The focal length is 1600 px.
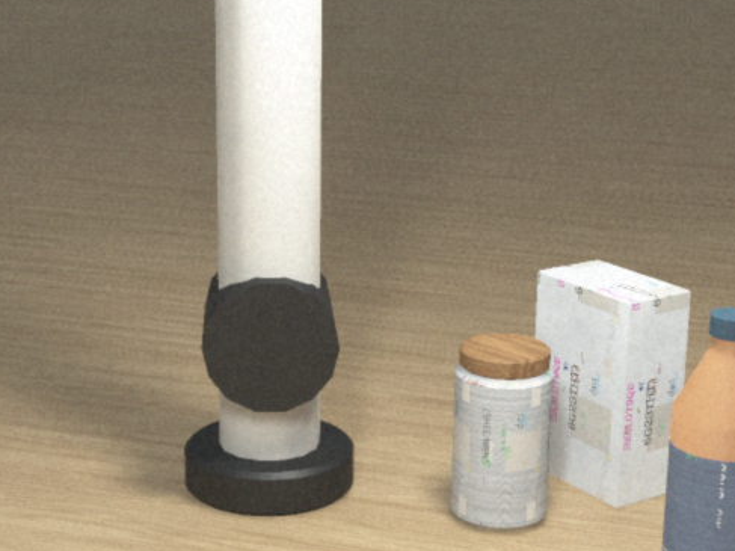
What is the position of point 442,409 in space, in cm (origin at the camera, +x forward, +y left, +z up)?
(140.7, -6.6, -11.8)

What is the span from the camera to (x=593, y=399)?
121.2 centimetres

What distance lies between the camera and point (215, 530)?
3.809 ft

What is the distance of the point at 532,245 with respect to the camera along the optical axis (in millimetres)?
1967

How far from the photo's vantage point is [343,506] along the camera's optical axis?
1.205m

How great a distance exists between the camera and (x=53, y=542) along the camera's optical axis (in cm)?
113.8

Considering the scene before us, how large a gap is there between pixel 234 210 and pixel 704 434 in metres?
0.379

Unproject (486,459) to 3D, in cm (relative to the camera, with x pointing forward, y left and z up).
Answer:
(114.7, -8.6, -13.2)

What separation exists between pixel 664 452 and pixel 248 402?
0.323 metres

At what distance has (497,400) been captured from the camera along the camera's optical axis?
1133mm

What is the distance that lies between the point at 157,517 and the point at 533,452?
0.921 ft

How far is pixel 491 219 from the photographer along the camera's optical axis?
2.092 m

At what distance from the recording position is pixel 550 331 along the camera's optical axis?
1244 mm
